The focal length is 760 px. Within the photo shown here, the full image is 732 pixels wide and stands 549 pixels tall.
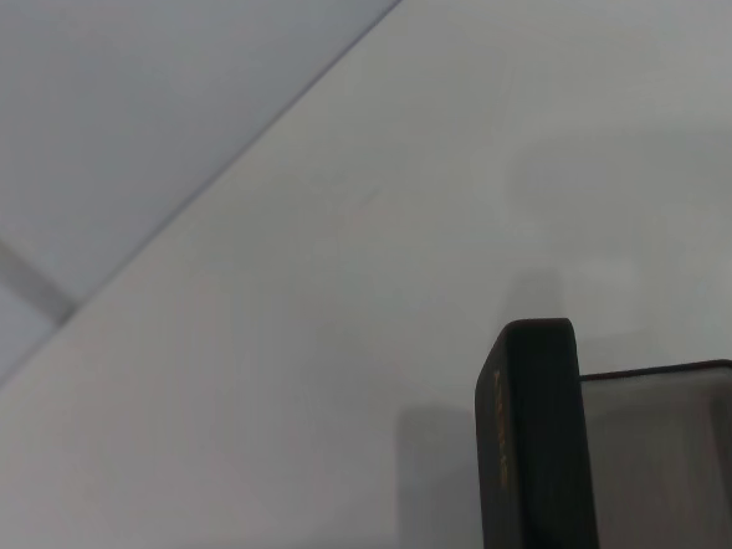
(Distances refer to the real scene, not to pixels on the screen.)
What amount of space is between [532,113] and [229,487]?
21.1 cm

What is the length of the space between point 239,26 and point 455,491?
0.672 feet

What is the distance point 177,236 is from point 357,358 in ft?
0.36

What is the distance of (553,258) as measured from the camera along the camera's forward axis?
0.32 metres

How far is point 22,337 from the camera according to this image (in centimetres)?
34.0

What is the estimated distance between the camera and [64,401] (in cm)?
33.0

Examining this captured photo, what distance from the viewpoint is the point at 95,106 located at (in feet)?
0.96

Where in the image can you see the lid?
(532,449)

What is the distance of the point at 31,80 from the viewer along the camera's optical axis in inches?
10.52

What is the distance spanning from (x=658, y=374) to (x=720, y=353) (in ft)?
0.08

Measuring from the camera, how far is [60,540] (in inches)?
11.90

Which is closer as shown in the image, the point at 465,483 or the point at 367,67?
the point at 465,483

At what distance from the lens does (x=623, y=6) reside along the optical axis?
36.6 cm

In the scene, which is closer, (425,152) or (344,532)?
(344,532)

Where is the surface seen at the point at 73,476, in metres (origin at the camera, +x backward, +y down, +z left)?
(-0.313, 0.083, 0.120)

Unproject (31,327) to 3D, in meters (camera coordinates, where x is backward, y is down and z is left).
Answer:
(-0.341, 0.024, 0.150)

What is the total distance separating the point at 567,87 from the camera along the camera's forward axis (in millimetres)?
353
